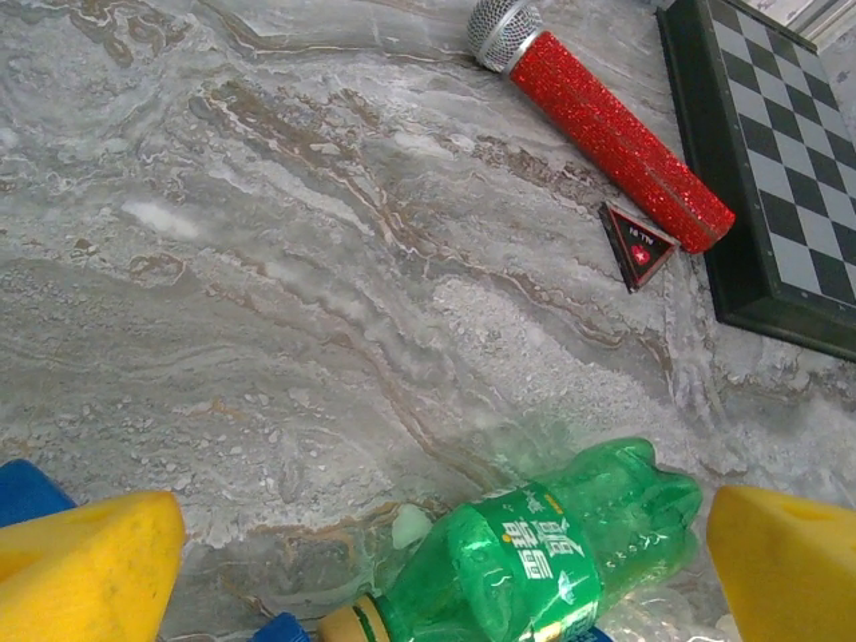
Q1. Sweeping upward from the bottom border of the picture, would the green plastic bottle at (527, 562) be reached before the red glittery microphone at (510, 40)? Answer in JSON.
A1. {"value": "yes"}

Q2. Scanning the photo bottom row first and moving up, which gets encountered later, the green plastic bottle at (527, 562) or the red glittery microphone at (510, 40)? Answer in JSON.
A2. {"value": "the red glittery microphone"}

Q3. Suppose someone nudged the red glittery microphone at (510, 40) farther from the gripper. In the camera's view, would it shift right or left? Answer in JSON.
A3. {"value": "right"}

